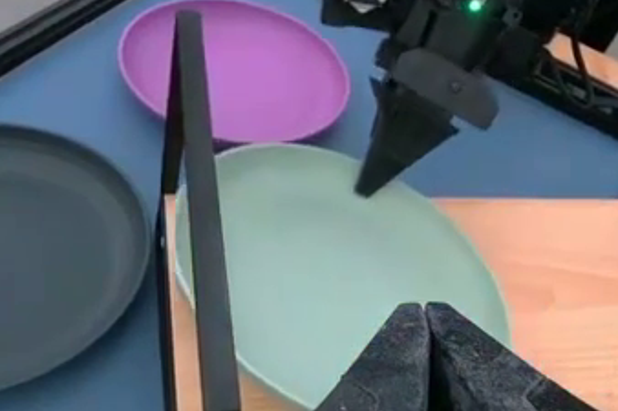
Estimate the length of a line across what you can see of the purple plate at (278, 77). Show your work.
Actual span ~ 19.4 cm
Opposite edges: (123, 71), (346, 71)
Span in the image = 346 - 123 = 223 px
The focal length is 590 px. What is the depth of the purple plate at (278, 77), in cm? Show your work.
Depth = focal length * actual span / span in the image = 590 * 19.4 / 223 = 51.3 cm
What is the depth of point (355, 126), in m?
0.549
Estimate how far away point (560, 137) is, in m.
0.645
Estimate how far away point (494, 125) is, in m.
0.623
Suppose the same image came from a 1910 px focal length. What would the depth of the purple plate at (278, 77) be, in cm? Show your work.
Depth = focal length * actual span / span in the image = 1910 * 19.4 / 223 = 166.2 cm
